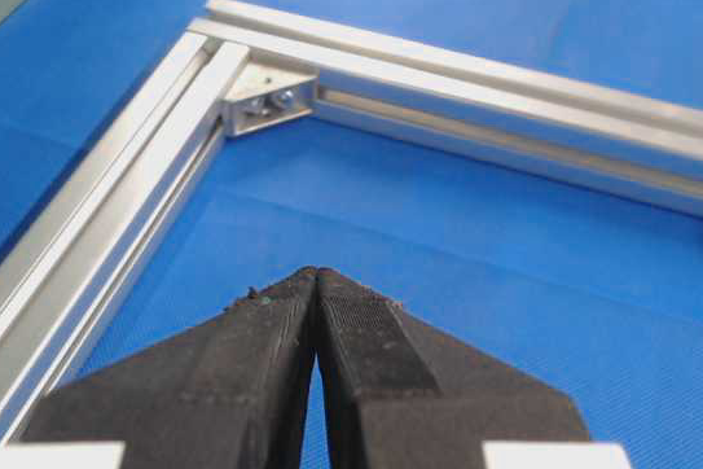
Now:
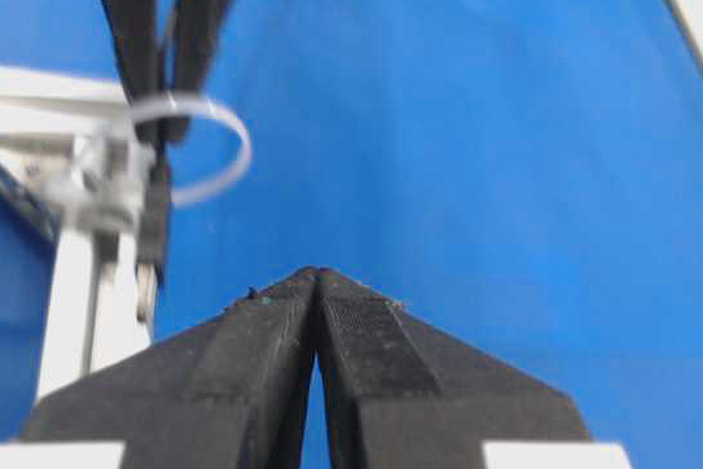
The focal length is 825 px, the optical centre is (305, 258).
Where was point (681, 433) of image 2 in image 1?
out of view
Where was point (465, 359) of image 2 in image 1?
on the gripper
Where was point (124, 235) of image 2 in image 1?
out of view
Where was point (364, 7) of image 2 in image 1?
out of view
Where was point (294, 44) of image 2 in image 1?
out of view
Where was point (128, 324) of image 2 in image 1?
out of view
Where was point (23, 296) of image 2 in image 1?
out of view
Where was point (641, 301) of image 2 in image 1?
out of view
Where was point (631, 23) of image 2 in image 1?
out of view
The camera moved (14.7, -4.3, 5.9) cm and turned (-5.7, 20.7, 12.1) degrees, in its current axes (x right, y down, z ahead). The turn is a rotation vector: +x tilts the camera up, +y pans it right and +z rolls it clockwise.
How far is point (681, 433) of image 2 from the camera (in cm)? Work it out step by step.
Match in image 1: out of view, so can't triangulate
Depth ≈ 28.6 cm
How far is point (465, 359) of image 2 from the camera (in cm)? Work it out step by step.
Match in image 1: it moves with the camera, so can't triangulate
Depth ≈ 9.1 cm
